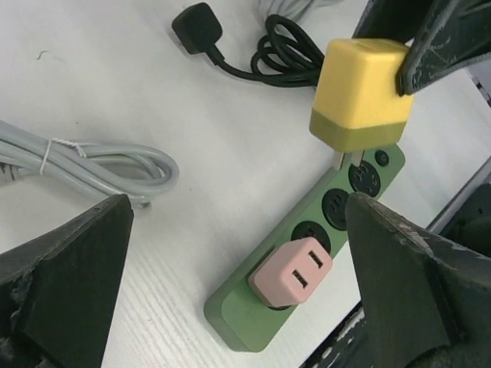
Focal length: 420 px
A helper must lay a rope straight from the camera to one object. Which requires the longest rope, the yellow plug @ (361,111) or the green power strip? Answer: the green power strip
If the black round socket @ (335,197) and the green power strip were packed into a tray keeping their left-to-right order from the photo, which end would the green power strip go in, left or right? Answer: left
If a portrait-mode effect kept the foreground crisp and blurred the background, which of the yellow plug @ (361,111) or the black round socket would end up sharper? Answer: the yellow plug
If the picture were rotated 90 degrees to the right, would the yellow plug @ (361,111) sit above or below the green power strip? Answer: below
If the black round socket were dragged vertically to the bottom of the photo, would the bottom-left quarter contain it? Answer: no
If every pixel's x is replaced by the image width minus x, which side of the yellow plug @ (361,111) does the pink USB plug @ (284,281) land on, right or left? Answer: right
